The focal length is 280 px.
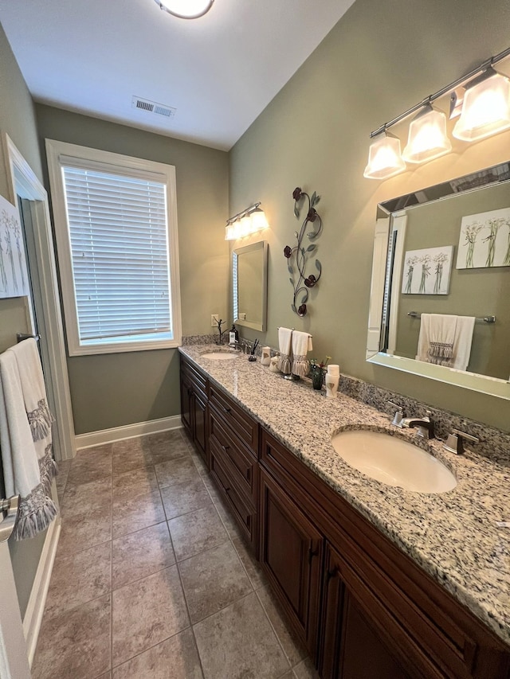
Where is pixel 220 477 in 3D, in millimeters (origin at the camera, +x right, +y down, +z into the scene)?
(-236, 940, 1882)

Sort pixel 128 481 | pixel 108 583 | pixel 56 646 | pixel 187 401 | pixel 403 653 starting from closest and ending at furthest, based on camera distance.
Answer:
pixel 403 653
pixel 56 646
pixel 108 583
pixel 128 481
pixel 187 401

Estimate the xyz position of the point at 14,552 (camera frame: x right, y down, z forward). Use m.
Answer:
(-0.95, 0.84, 1.09)

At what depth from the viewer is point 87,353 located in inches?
99.0

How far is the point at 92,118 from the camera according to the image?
2289mm

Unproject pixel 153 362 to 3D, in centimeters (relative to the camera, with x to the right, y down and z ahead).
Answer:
(-104, 24, 282)

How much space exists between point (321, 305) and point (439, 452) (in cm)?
99

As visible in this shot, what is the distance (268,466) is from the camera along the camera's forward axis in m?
1.26

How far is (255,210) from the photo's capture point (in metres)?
2.27

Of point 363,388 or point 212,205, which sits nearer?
point 363,388

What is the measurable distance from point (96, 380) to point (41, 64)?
7.57 ft

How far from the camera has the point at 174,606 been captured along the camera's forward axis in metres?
1.31

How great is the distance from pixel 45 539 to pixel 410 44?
9.67ft

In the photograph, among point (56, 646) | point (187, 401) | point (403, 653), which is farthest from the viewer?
point (187, 401)

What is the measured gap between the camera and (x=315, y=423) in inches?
48.0

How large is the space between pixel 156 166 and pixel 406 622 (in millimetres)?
3222

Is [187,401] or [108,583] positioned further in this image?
[187,401]

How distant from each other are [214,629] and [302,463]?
92 cm

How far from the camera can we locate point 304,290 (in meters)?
1.88

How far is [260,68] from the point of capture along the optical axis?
70.0 inches

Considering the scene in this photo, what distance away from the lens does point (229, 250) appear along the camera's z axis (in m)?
2.97

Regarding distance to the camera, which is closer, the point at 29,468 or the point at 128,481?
the point at 29,468

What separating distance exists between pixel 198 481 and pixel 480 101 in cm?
257
